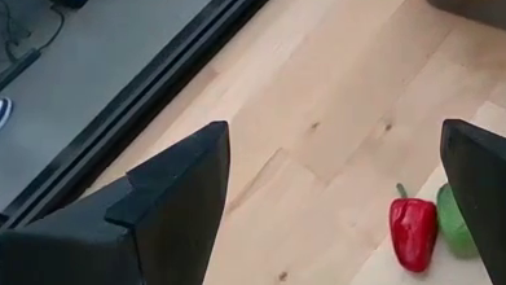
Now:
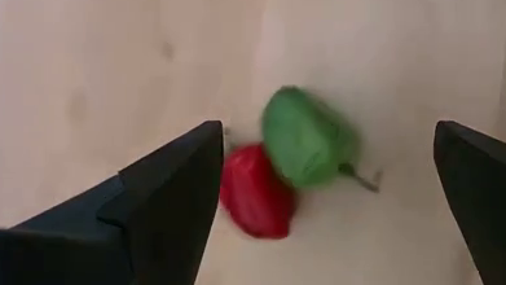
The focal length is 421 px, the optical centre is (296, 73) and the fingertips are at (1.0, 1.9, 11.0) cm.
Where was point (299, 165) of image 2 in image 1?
[456, 226]
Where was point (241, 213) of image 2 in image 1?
[402, 247]
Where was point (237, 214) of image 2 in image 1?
[398, 247]
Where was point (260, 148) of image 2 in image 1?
[430, 208]
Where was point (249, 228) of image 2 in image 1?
[402, 259]
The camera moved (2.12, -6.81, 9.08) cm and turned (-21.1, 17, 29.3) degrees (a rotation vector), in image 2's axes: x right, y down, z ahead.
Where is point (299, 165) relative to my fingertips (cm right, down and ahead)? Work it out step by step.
In image 1: (456, 226)
Lens distortion: small
Corrected for the turn = (456, 226) rotated by (21.1, -17, -29.3) degrees = (336, 8)
Shift in y = 8 - 165 = -157 px
Pixels from centre = 8 - 73 = -65 px
Depth = (focal length * move down - pixels from centre * move ahead) / shift = (421 * (-6.81) - (-65) * 9.08) / (-157) = (-2867.01 - (-590.2)) / (-157) = -2276.81 / (-157) = 14.5 cm
Right of the camera = (x - centre x) * depth / focal length = (299 - 296) * 14.5 / 421 = 0.1 cm
Down from the camera = (y - centre y) * depth / focal length = (165 - 73) * 14.5 / 421 = 3.2 cm
Offset = (right, down, depth) - fingertips = (0.1, 3.2, 14.5) - (1.0, 1.9, 11.0) = (-0.9, 1.3, 3.5) cm
Is that point where the fingertips would close? no
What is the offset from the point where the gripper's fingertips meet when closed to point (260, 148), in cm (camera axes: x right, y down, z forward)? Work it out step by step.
In image 1: (430, 208)
Lens distortion: small
Corrected for the turn = (430, 208) rotated by (21.1, -17, -29.3) degrees = (310, 6)
Shift in y = 6 - 148 = -142 px
Pixels from centre = 6 - 73 = -67 px
Depth = (focal length * move down - pixels from centre * move ahead) / shift = (421 * (-6.81) - (-67) * 9.08) / (-142) = (-2867.01 - (-608.36)) / (-142) = -2258.65 / (-142) = 15.9 cm
Right of the camera = (x - centre x) * depth / focal length = (260 - 296) * 15.9 / 421 = -1.4 cm
Down from the camera = (y - centre y) * depth / focal length = (148 - 73) * 15.9 / 421 = 2.8 cm
Offset = (right, down, depth) - fingertips = (-1.4, 2.8, 15.9) - (1.0, 1.9, 11.0) = (-2.4, 0.9, 4.9) cm
Is that point where the fingertips would close? no
